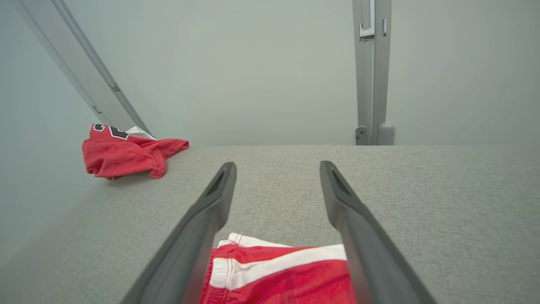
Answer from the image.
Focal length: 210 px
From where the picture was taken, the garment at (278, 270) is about 16.6 cm away.
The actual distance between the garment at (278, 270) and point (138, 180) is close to 39.8 cm.
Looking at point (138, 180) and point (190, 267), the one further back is point (138, 180).
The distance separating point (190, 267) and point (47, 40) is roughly 108.4 cm.
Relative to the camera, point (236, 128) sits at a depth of 80.6 cm.
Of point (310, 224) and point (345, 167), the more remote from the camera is point (345, 167).
